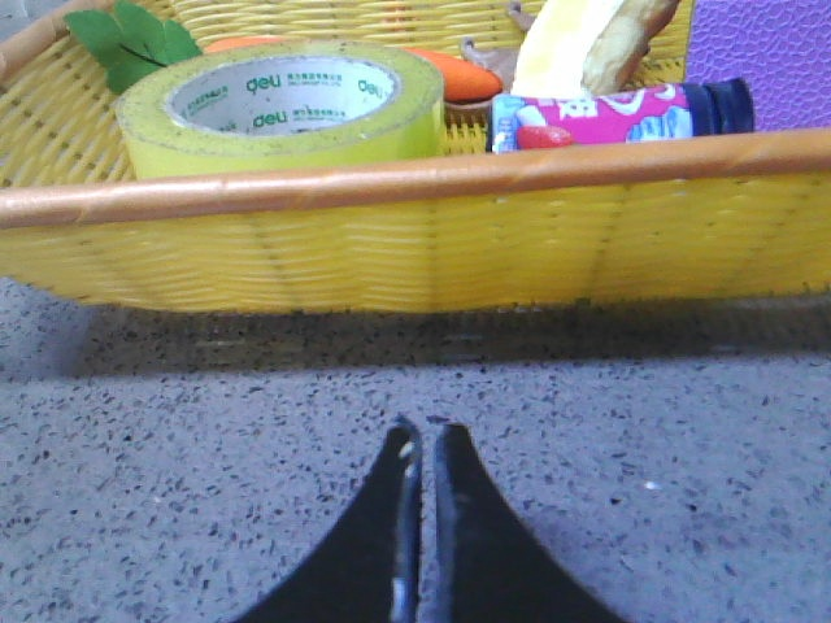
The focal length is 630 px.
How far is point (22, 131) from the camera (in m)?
0.232
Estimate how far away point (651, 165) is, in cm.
13.5
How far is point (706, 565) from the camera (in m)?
0.140
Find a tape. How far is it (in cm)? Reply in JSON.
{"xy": [287, 107], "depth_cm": 26.5}
